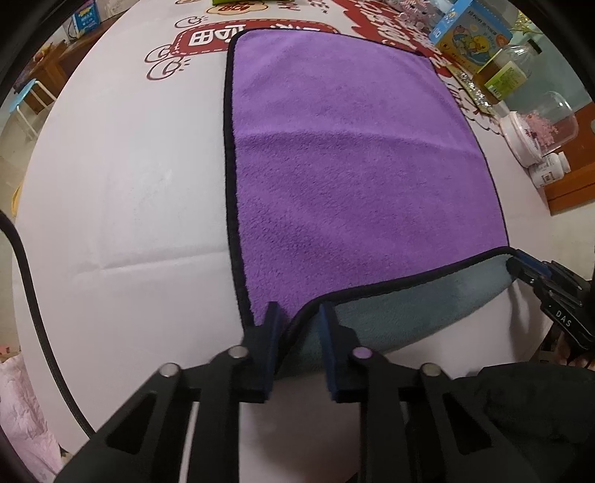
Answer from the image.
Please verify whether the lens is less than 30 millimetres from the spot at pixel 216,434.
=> nope
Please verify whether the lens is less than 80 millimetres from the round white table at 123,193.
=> nope
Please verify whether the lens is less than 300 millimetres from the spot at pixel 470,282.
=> yep
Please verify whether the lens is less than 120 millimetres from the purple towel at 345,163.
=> nope
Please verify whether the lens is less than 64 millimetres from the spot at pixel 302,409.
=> nope
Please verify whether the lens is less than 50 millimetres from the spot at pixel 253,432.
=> nope
